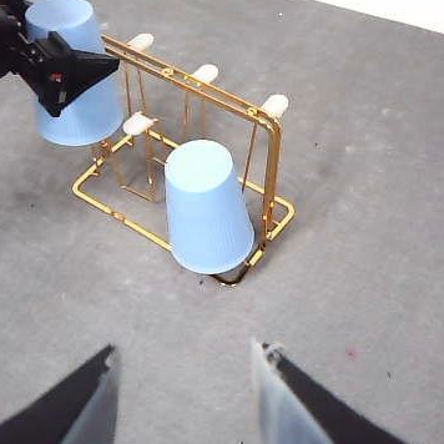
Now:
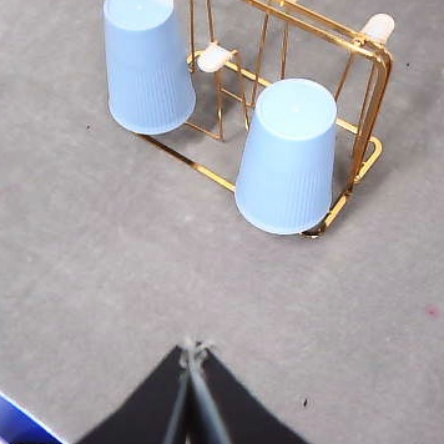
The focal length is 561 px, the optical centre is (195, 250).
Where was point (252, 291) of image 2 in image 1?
[188, 344]
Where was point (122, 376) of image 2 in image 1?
hidden
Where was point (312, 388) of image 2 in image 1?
[246, 431]
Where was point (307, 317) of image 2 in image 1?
[239, 365]
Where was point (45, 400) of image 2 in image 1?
out of view
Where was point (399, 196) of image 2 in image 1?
[315, 253]
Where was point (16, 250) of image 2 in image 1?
out of view
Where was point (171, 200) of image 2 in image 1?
[111, 266]
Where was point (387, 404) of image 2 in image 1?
hidden
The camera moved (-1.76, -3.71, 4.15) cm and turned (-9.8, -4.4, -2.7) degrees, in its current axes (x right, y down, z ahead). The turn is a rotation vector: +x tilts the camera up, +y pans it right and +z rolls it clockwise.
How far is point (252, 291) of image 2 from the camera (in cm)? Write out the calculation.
Same point in image 1: (188, 344)
Lens distortion: small
With the camera's turn undone = (188, 344) rotated by (9.8, 4.4, 2.7) degrees = (229, 248)
Shift in y = 248 - 291 = -43 px
Pixels from centre = 248 - 250 = -2 px
Depth = (focal length × move down - pixels from centre × move ahead) / shift = (561 × (-3.71) - (-2) × 4.15) / (-43) = (-2081.31 - (-8.3)) / (-43) = -2073.01 / (-43) = 48.2 cm
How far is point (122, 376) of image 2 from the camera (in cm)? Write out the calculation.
Same point in image 1: hidden, so can't triangulate
Depth ≈ 46.5 cm
